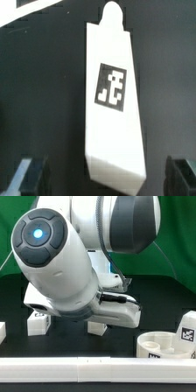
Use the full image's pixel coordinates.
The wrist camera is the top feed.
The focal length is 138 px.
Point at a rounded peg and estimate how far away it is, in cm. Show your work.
Location: (111, 13)
Endpoints: (102, 12), (123, 17)
Apparent size = sqrt((123 - 102)**2 + (17 - 12)**2) = 22 px
True size ~ 2.0 cm
Distance = focal length * true size / apparent size = 138 * 2.0 / 22 = 12.5 cm
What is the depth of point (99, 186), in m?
0.107
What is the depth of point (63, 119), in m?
0.127
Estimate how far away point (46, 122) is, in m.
0.126
